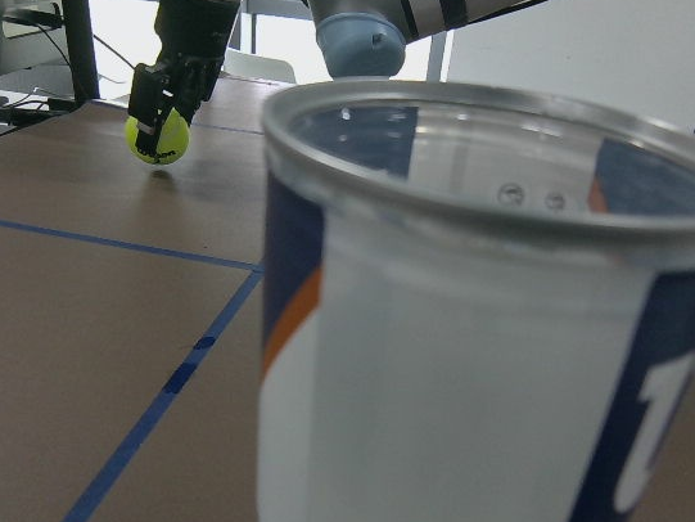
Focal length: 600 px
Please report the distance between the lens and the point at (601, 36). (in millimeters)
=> 2117 millimeters
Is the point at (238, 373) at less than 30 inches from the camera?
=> Yes
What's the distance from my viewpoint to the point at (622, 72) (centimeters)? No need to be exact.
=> 215 centimeters
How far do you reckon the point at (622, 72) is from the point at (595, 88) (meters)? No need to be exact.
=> 0.10 meters
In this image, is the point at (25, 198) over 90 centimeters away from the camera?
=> No
